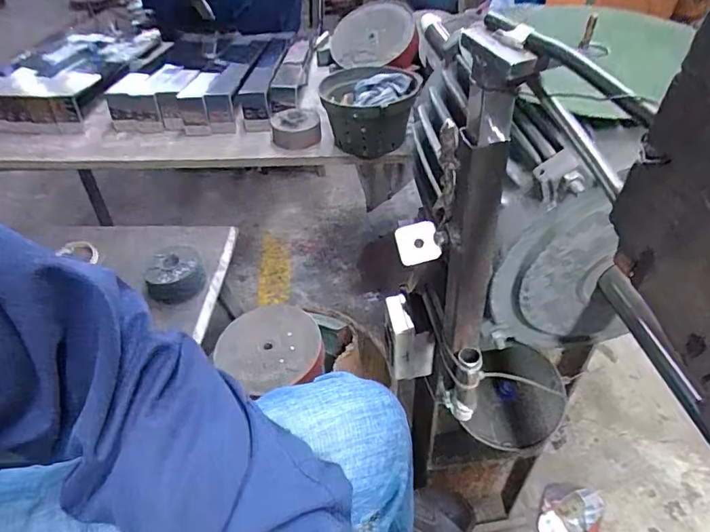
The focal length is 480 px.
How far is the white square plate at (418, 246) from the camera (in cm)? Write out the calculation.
Edges: (399, 258), (441, 247)
Actual size ~ 3.0 cm
Size in pixels = sqrt((441 - 399)**2 + (258 - 247)**2) = 43 px
Depth = focal length * actual size / size in pixels = 480 * 3.0 / 43 = 33.5 cm
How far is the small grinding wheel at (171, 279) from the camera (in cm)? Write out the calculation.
Edges: (143, 275), (206, 275)
Actual size ~ 10.6 cm
Size in pixels = 206 - 143 = 63 px
Depth = focal length * actual size / size in pixels = 480 * 10.6 / 63 = 80.8 cm
